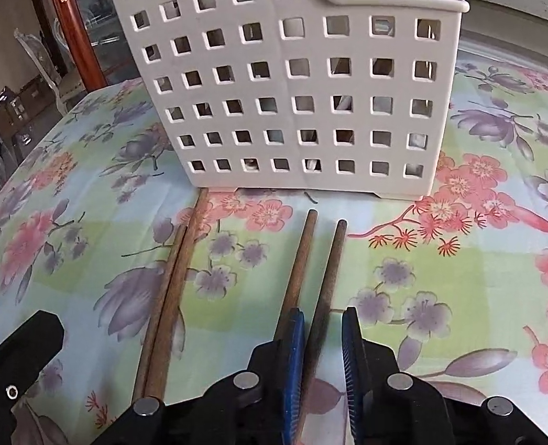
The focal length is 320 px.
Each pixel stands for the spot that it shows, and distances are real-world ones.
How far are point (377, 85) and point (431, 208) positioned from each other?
76 mm

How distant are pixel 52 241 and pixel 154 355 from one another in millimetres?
152

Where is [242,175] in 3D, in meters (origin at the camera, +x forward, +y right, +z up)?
(0.180, -0.018, 0.026)

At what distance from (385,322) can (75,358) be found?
16.1 centimetres

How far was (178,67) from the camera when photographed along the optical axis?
0.438 ft

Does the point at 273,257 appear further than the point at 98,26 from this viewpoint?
No

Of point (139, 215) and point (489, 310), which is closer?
point (489, 310)

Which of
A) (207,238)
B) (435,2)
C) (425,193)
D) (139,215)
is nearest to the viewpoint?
(435,2)

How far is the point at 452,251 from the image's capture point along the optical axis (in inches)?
5.46

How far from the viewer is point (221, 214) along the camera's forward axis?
18.6cm

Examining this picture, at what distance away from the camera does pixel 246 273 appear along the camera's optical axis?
156mm

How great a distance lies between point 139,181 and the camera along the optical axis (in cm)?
23.0

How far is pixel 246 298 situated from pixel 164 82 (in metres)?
0.11

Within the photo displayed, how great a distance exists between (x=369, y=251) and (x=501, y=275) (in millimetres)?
67

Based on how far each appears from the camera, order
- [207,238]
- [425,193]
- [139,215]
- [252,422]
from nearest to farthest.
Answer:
[252,422]
[425,193]
[207,238]
[139,215]

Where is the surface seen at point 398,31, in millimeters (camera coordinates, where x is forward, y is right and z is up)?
(97, 43, 71)

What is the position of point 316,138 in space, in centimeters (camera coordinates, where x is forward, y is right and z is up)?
(15.0, 2.0, 4.0)

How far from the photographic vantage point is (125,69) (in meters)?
1.20

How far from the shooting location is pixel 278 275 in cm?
15.1

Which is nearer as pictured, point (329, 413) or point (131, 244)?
point (329, 413)

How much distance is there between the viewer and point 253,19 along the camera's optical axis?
0.11 metres

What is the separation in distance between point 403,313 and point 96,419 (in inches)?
6.06

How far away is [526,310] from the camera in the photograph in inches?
4.28
